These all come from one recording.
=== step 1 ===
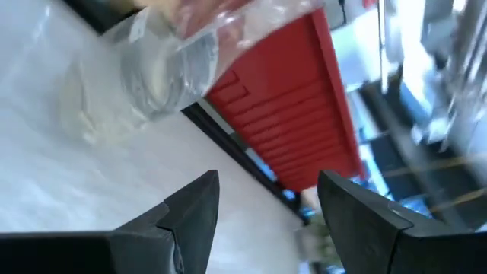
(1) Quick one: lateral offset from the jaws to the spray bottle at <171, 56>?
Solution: 6.0 cm to the left.
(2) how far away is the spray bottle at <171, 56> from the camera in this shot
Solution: 16.5 cm.
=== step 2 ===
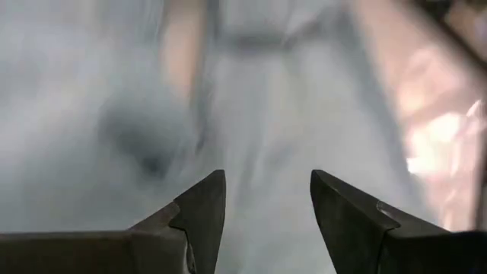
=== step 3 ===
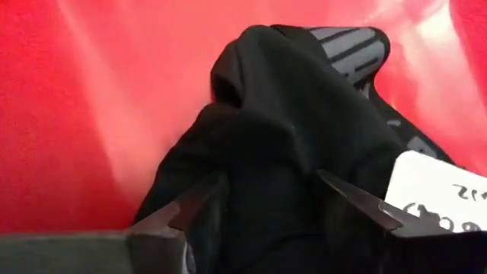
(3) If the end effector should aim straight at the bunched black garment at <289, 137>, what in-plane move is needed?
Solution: 0.8 cm to the right / 2.1 cm up.
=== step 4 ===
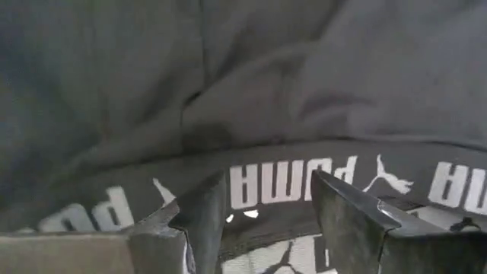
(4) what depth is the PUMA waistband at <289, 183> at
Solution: 14.4 cm.
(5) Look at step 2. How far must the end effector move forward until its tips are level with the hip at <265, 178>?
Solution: 11.1 cm.
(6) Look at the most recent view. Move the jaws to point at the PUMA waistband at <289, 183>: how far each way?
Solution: 1.5 cm to the right / 1.8 cm down.
